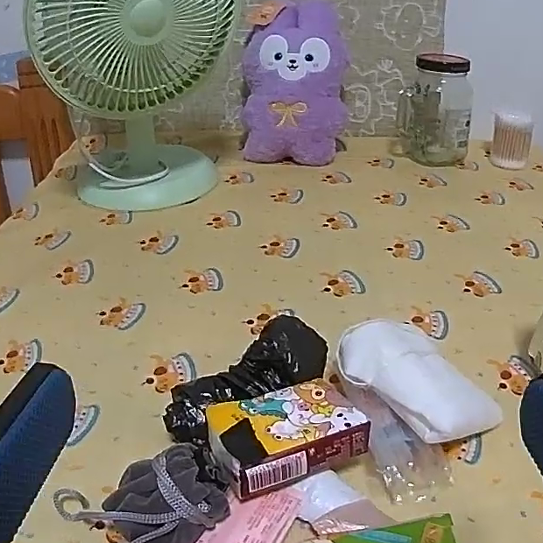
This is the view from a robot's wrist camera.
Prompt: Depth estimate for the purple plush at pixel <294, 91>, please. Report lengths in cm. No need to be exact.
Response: 66

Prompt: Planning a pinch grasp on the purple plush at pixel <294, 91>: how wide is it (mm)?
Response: 130

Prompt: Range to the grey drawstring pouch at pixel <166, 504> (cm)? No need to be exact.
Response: 21

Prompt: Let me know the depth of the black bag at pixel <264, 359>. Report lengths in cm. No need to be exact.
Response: 30

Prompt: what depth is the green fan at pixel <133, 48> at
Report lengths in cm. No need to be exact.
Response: 46

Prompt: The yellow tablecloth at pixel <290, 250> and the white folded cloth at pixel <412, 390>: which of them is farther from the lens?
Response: yellow tablecloth

